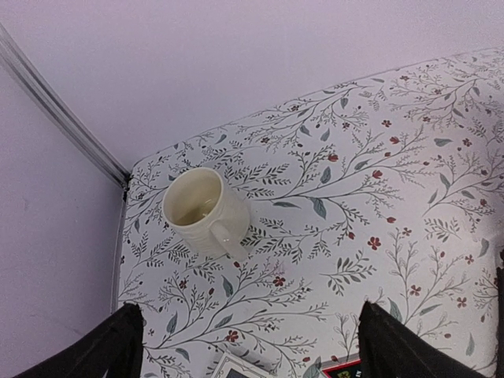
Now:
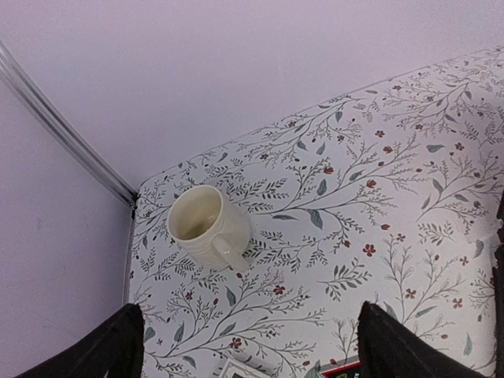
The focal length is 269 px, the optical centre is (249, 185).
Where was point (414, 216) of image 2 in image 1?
[421, 210]
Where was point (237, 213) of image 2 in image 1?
[237, 199]
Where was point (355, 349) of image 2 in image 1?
[357, 346]
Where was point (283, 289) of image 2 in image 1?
[283, 280]
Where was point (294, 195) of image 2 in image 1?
[297, 182]
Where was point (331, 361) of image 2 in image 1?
[333, 357]
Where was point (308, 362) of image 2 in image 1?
[308, 358]
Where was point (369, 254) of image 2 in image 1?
[374, 248]
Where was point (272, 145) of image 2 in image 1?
[273, 128]
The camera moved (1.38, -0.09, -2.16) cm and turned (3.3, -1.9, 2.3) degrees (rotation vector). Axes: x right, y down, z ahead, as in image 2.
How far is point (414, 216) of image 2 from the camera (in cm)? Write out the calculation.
Same point in image 1: (421, 210)
Lens distortion: too large to triangulate
Estimated depth ≈ 31.4 cm
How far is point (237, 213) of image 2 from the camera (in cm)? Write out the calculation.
Same point in image 1: (237, 199)
Lens distortion: small
With the camera's turn undone = (237, 199) rotated by (-3.3, 1.9, -2.3) degrees = (247, 215)
Parallax in x = 247 - 237 = 10 px
Pixels from centre = 247 - 249 = -2 px
Depth = (focal length · move right - pixels from centre · move ahead) / parallax = (269 · 1.38 - (-2) · (-2.16)) / 10 = (371.22 - 4.32) / 10 = 366.9 / 10 = 36.7 cm
